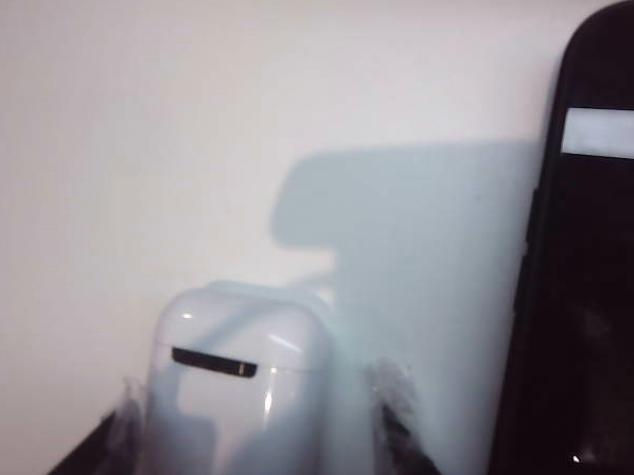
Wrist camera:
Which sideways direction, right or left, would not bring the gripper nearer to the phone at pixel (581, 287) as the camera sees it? left
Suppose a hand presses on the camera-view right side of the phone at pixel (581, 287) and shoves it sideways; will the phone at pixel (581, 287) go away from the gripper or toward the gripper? toward the gripper
